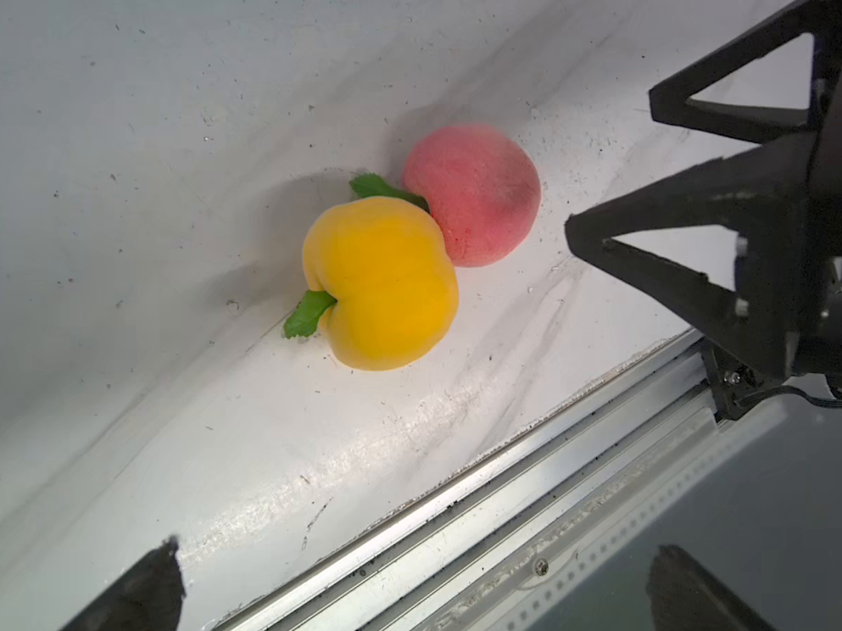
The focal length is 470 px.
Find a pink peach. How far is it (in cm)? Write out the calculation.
Position in the image: (468, 169)
Edges: (438, 129), (514, 246)
Size in pixels = sqrt((514 - 438)^2 + (246 - 129)^2) = 140 px
Actual size ≈ 6.8 cm
Depth = focal length * actual size / size in pixels = 470 * 6.8 / 140 = 22.8 cm
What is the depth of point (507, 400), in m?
0.308
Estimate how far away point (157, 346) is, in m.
0.226
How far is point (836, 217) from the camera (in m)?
0.108
